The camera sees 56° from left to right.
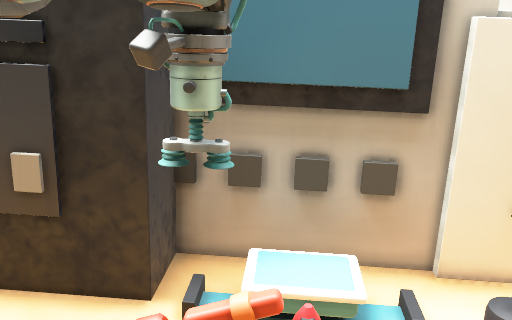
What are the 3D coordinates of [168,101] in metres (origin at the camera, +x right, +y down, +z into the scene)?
(-0.148, -0.099, 0.810)

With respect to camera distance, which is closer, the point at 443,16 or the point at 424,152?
the point at 443,16

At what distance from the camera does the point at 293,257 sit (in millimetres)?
777

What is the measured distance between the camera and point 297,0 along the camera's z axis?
774mm

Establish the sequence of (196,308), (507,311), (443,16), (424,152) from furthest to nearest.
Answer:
1. (424,152)
2. (443,16)
3. (507,311)
4. (196,308)

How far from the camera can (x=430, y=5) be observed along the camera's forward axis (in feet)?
2.51

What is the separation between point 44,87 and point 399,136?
577mm

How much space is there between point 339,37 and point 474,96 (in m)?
0.24

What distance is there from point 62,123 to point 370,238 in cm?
57.0

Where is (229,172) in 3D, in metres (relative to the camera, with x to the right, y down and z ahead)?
(-0.048, 0.023, 0.868)

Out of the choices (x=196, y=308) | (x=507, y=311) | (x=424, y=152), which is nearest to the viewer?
(x=196, y=308)

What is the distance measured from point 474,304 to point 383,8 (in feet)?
1.67

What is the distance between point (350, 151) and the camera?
85.4cm

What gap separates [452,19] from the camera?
780mm

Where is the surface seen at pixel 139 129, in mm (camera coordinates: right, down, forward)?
(-169, -44, 696)

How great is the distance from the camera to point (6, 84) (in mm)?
685

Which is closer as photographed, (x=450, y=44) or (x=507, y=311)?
(x=507, y=311)

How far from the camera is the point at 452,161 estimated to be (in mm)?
829

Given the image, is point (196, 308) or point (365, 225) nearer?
point (196, 308)

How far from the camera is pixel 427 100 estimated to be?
807mm

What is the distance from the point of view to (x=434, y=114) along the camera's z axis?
0.82 meters

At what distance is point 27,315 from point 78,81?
1.186ft

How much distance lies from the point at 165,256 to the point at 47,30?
41.7 cm
